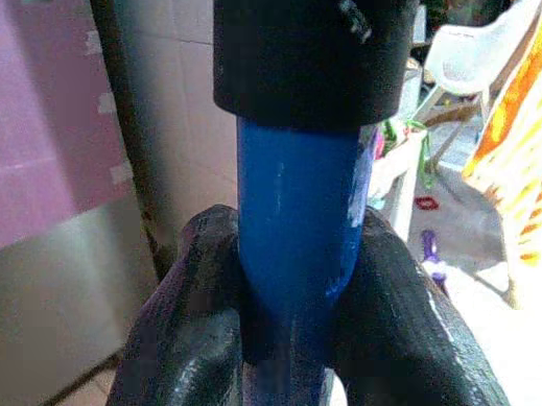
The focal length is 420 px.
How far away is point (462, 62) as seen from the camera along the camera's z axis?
1.13 metres

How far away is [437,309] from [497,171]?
3.757ft

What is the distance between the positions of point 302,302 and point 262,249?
0.01 metres

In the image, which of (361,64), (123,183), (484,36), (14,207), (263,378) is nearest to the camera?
(361,64)

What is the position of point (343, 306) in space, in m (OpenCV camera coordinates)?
(0.012, 0.017, 0.072)

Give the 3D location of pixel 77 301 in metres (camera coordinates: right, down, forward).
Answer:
(-0.395, 0.201, 0.855)

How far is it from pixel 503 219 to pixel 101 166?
98.7cm

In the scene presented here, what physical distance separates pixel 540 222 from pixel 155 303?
4.373 ft

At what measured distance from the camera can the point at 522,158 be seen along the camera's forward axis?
1067 mm

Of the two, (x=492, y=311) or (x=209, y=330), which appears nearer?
(x=209, y=330)

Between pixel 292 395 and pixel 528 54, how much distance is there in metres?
1.15

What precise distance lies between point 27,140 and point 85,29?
208 mm

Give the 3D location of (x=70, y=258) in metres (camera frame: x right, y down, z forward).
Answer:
(-0.389, 0.107, 0.812)

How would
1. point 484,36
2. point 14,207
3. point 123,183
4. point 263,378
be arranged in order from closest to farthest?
point 263,378, point 14,207, point 123,183, point 484,36

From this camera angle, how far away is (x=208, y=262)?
0.07 meters

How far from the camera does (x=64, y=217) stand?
30.47 inches

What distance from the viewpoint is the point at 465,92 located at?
113.6cm

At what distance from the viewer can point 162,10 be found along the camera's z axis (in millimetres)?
740

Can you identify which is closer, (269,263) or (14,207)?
(269,263)

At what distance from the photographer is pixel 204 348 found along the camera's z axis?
5.8 centimetres

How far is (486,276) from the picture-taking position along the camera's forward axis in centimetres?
126.6

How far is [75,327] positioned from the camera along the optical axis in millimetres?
871

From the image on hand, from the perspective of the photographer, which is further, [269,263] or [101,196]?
[101,196]
